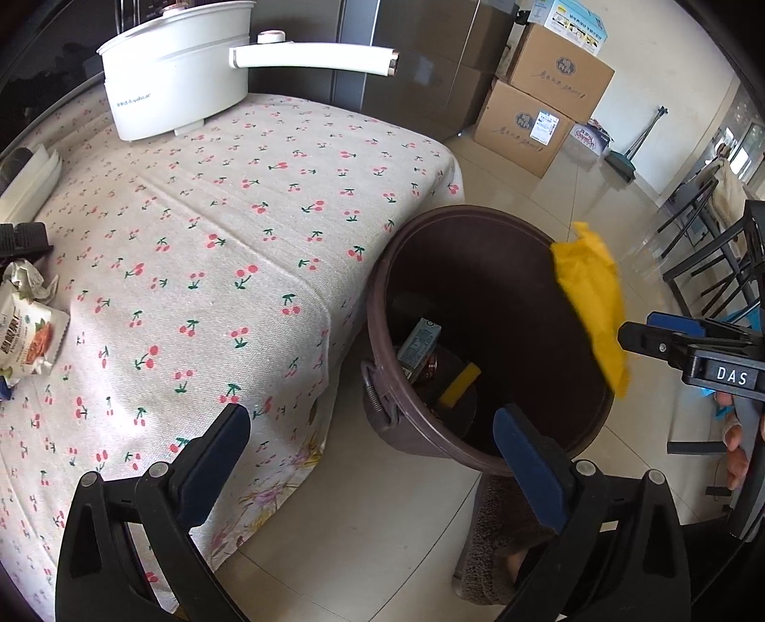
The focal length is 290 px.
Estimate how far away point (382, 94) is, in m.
0.428
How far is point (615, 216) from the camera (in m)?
1.064
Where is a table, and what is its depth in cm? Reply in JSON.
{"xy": [249, 201], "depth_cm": 20.1}
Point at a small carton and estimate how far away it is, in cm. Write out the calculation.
Location: (421, 340)
Edge pixels: (404, 342), (429, 356)
Size in pixels = √((429 - 404)² + (356 - 342)²) = 29 px
Actual size ≈ 4.1 cm
Distance = focal length × actual size / size in pixels = 290 × 4.1 / 29 = 41.0 cm
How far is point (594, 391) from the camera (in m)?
0.228
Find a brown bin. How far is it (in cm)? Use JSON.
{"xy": [383, 311], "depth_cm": 20.4}
